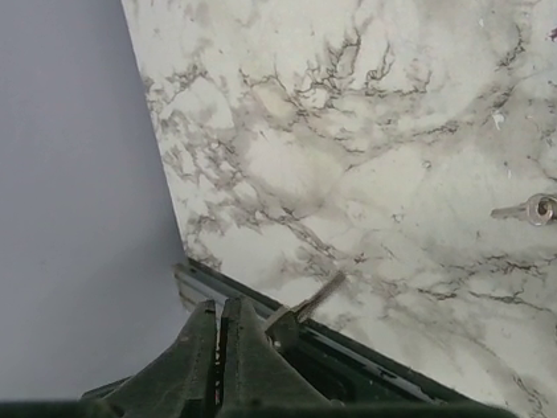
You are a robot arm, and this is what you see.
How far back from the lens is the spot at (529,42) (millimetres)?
233 mm

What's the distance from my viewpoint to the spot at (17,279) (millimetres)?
636 mm

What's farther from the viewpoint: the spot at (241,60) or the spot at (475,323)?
the spot at (241,60)

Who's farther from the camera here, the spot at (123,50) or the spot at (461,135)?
the spot at (123,50)

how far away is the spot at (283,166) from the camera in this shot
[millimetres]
428 mm

